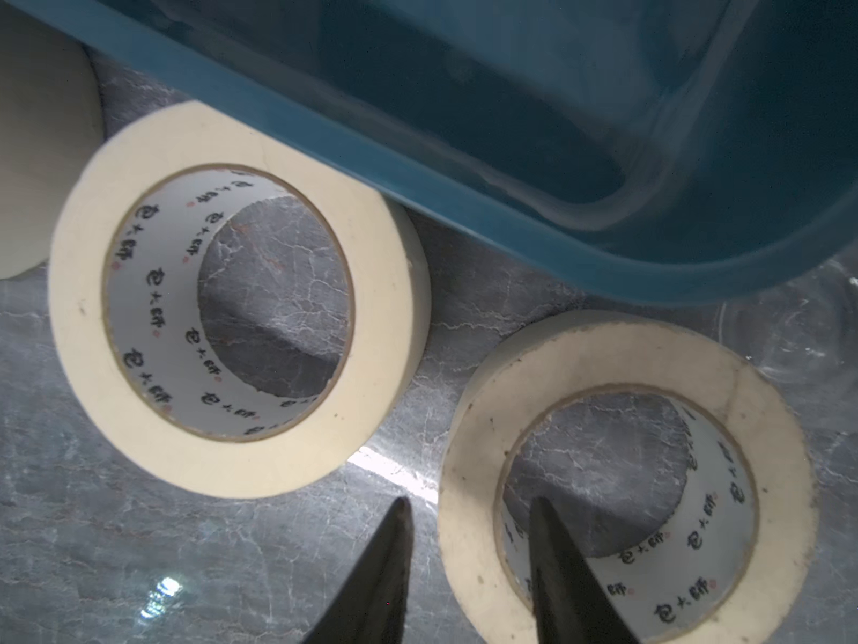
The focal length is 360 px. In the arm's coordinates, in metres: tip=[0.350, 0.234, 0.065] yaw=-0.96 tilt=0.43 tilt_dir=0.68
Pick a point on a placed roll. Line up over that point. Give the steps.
Placed roll: pixel (629, 352)
Spot straight below the gripper: (470, 485)
Error right in the picture ~ 0.047 m
Error up in the picture ~ 0.039 m
Picture right, in the arm's axes = (cos(yaw), sin(yaw)) = (cos(-0.96), sin(-0.96)) = (0.574, -0.819)
Picture up, in the arm's axes = (-sin(yaw), cos(yaw)) = (0.819, 0.574)
Move = error right * picture right + error up * picture up = 0.047 * (0.574, -0.819) + 0.039 * (0.819, 0.574) = (0.059, -0.016) m
Target = tip + move = (0.350, 0.234) + (0.059, -0.016) = (0.409, 0.218) m
Length of the move = sqrt(0.059**2 + (-0.016)**2) = 0.061 m
Lined up before the move (within 0.02 m)? 0.061 >= 0.02, so no
